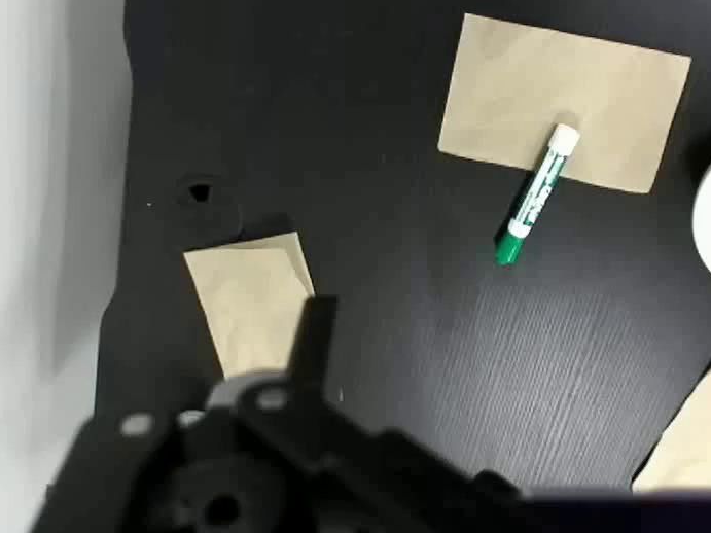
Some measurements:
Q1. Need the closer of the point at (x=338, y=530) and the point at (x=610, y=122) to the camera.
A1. Closer: the point at (x=338, y=530)

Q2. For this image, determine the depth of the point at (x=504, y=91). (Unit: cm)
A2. Around 55.4 cm.

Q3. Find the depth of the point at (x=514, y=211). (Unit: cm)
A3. Around 58.9 cm.

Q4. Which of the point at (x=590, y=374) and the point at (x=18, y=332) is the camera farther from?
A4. I'd go with the point at (x=18, y=332).

